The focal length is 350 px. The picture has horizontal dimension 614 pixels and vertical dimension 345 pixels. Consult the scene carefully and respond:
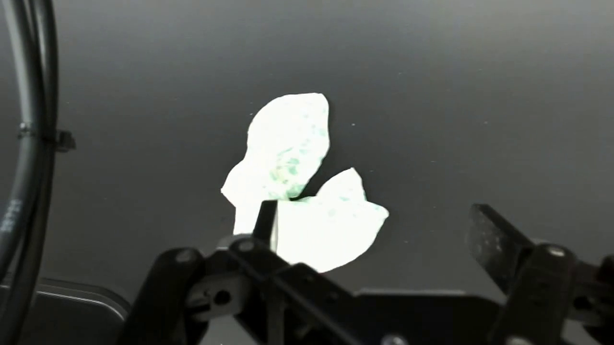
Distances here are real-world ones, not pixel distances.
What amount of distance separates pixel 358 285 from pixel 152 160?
314 millimetres

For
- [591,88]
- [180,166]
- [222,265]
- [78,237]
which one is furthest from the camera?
[78,237]

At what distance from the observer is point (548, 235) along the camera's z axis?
0.42 metres

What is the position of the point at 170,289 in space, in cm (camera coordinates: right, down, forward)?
(-3.7, 3.0, 9.3)

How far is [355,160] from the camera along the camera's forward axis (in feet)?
1.38

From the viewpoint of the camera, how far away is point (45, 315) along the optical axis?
1.705 ft

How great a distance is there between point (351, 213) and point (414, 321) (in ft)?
1.14

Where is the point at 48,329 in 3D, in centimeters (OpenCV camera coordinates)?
(-38.1, 22.8, 51.6)

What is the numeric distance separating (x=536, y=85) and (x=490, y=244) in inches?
12.17

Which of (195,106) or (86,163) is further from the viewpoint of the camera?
(86,163)

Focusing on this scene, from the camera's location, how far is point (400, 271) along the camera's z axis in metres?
0.46

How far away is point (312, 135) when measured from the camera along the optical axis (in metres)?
0.39

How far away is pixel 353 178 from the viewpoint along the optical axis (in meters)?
0.42

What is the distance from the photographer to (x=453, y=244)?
1.428 feet

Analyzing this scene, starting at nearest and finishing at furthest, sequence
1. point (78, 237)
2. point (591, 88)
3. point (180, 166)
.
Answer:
point (591, 88)
point (180, 166)
point (78, 237)

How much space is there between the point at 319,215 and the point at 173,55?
25.6 cm

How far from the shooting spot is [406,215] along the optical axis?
432 millimetres

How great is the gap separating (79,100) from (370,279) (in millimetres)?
435

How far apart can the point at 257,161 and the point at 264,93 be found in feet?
0.27

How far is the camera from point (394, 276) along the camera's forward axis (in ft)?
1.50

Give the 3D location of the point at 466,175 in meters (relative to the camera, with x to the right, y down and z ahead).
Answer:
(0.183, 0.001, 0.408)

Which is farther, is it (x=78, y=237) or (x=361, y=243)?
(x=78, y=237)

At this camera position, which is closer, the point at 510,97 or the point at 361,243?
the point at 510,97
